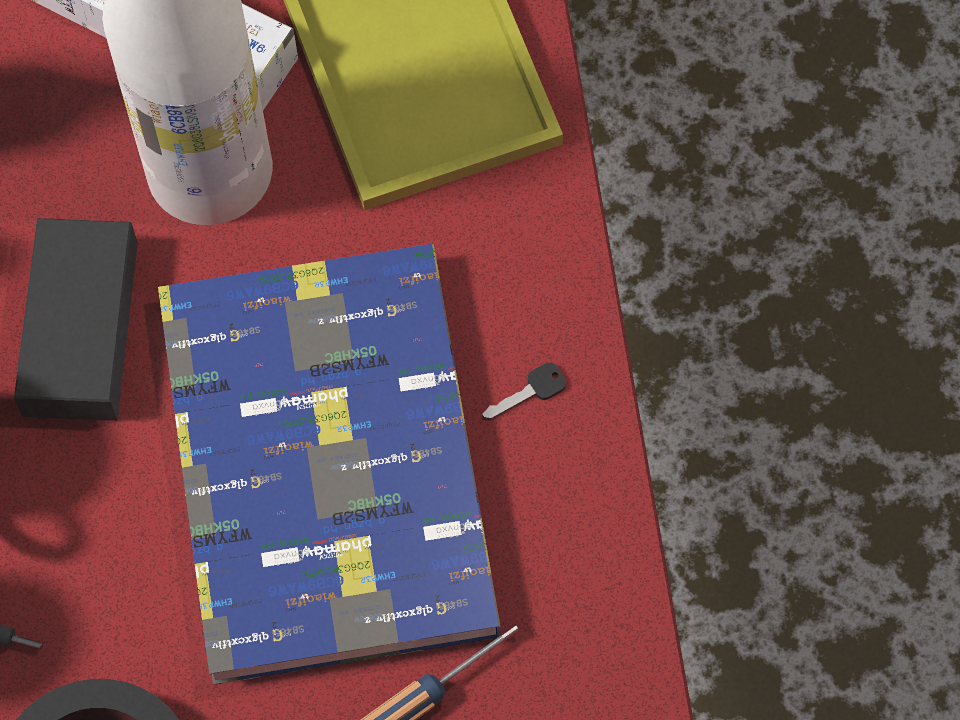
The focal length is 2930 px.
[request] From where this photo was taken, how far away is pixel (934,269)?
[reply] 8.8 feet
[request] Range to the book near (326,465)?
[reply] 5.5 feet
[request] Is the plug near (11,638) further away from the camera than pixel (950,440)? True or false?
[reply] false
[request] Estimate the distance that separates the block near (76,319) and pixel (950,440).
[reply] 3.7 feet
